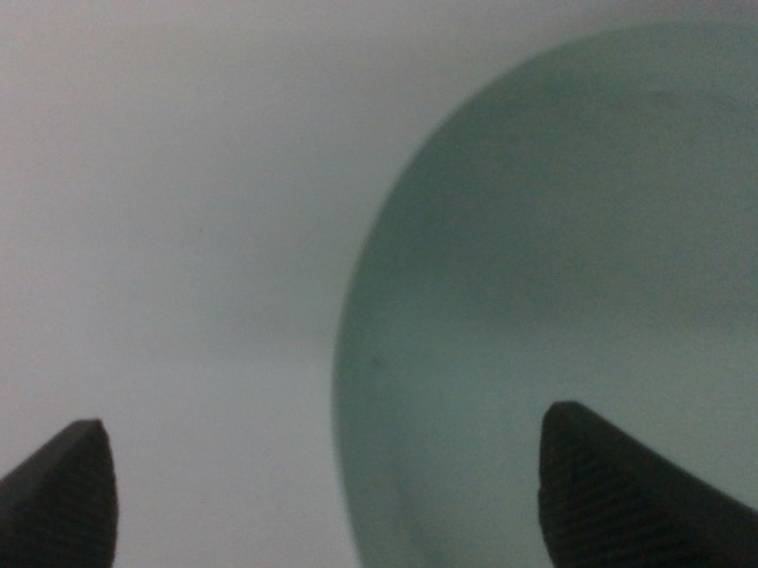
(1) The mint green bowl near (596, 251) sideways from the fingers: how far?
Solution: right by 66 millimetres
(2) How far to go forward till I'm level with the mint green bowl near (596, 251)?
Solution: around 67 millimetres
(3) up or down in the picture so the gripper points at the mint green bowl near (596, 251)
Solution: up
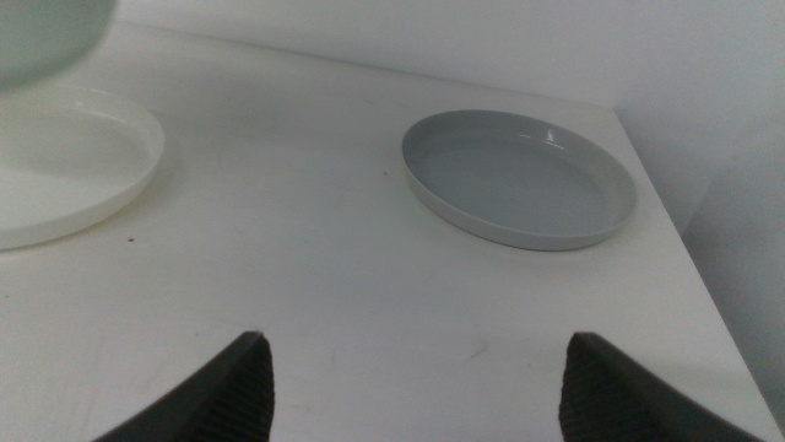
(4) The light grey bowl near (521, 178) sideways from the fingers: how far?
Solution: right by 99 millimetres
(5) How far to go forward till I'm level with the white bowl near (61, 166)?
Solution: around 266 millimetres
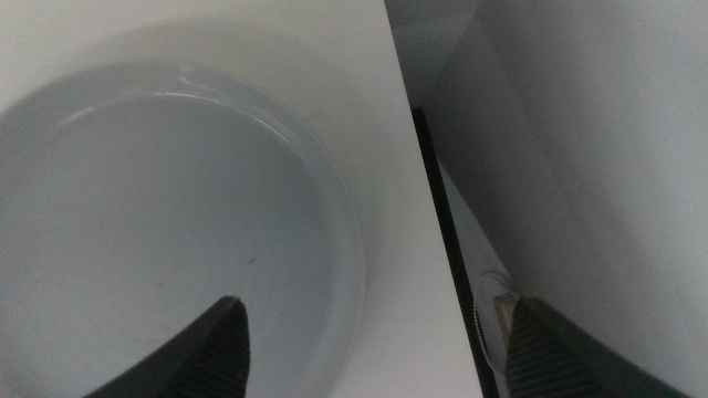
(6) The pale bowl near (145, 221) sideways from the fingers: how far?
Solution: left by 100 millimetres
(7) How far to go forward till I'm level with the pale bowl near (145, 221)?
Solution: around 108 millimetres
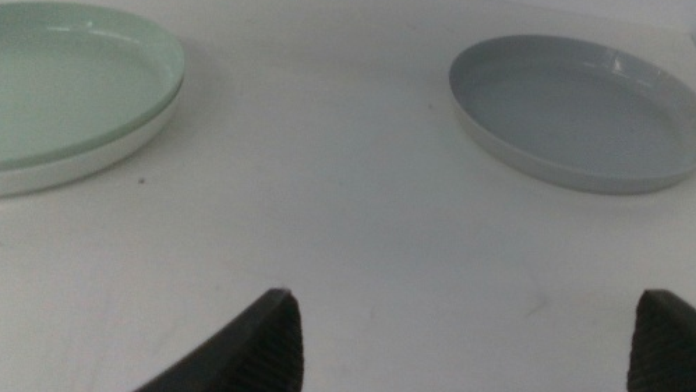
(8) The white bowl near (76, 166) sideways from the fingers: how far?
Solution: left by 193 millimetres
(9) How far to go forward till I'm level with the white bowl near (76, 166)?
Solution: around 203 millimetres
